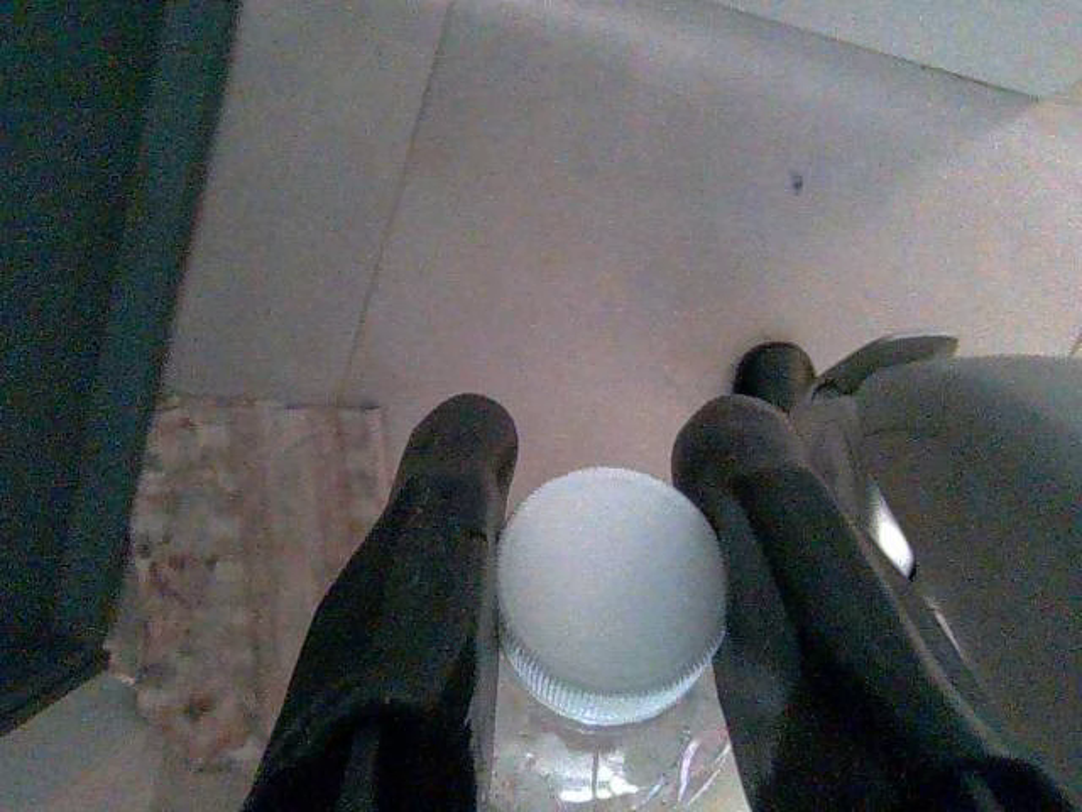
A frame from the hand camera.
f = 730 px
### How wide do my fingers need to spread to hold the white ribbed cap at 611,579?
2.4 centimeters wide.

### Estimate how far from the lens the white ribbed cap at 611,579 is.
Its depth is about 7.9 centimeters.

